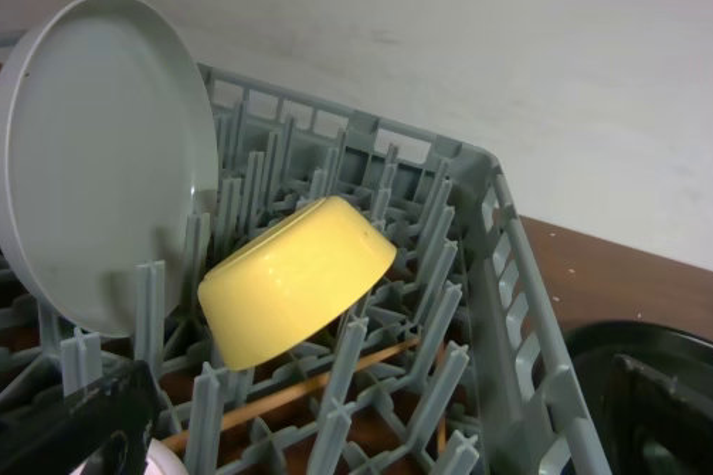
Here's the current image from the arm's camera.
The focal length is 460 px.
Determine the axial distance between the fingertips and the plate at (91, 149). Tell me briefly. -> For the fingertips to be even with the plate at (91, 149), the arm must advance 16.9cm.
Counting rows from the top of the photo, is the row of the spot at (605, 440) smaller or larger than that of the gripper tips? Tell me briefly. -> The row number is larger for the spot at (605, 440).
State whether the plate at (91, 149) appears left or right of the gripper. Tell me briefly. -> To line up with the plate at (91, 149), the gripper must shift left.
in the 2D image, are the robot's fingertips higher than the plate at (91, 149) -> No.
